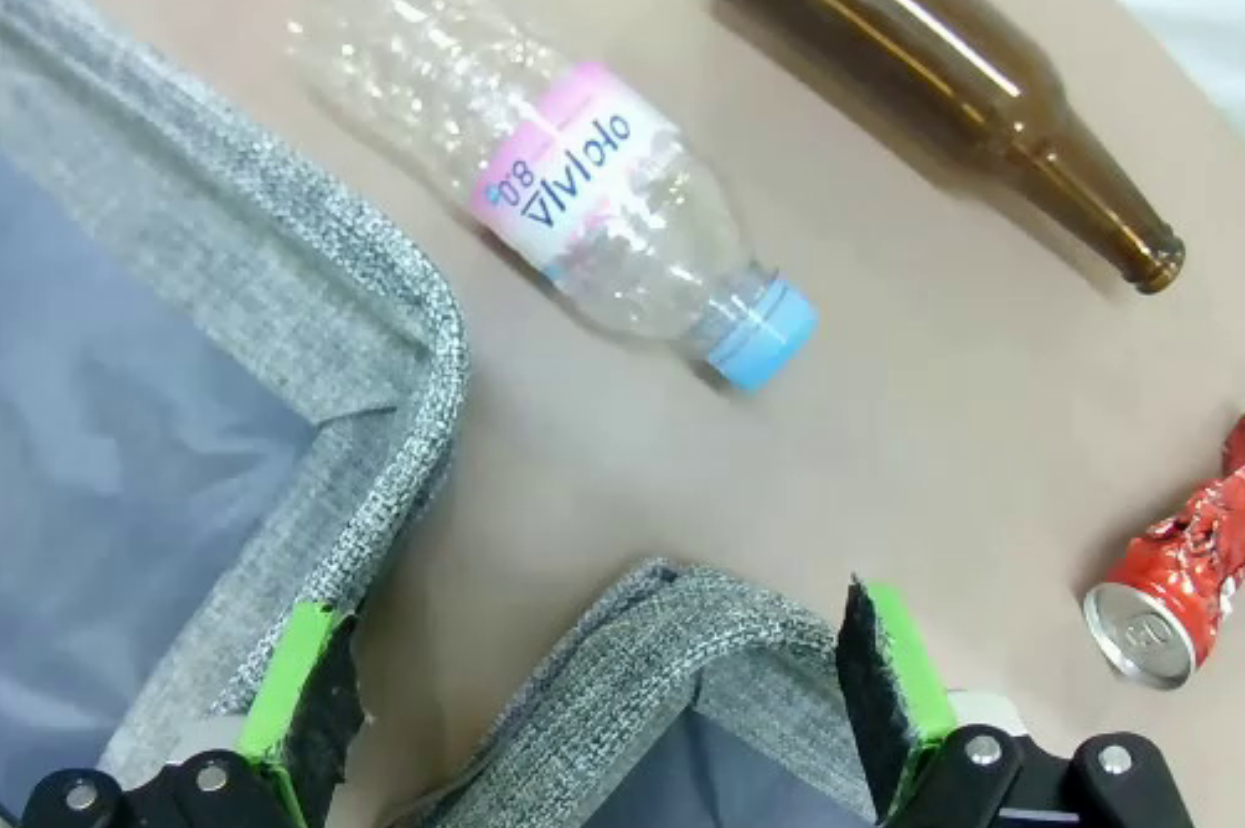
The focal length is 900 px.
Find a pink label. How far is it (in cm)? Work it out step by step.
Location: (549, 174)
Endpoints: (506, 242), (635, 92)
Apparent size = √((635 - 506)² + (242 - 92)²) = 198 px
Real size ≈ 5.6 cm
Distance = focal length · real size / apparent size = 900 · 5.6 / 198 = 25.5 cm
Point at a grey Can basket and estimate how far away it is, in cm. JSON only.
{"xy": [683, 621], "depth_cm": 17.9}
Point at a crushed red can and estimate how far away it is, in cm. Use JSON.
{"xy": [1204, 546], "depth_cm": 25.8}
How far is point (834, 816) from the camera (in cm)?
25.1
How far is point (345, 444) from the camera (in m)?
0.242
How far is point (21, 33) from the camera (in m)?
0.182
